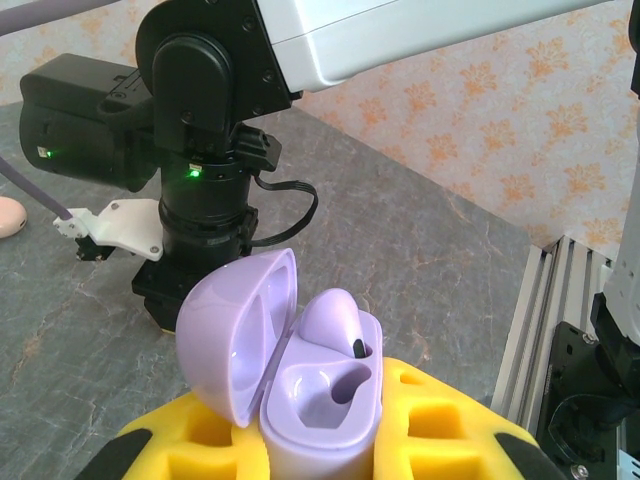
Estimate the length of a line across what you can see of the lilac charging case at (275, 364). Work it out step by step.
Actual size ≈ 3.7 cm
Edge pixels: (180, 364), (381, 364)
Size in the image = 381 − 180 = 201 px
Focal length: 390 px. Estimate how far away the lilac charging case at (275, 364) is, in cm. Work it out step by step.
Depth = focal length × actual size / size in the image = 390 × 3.7 / 201 = 7.2 cm
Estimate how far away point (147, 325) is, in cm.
35.7
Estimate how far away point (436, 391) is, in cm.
7.3
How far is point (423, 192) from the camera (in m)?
0.634
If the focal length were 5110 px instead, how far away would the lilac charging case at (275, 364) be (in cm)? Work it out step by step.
Depth = focal length × actual size / size in the image = 5110 × 3.7 / 201 = 94.1 cm
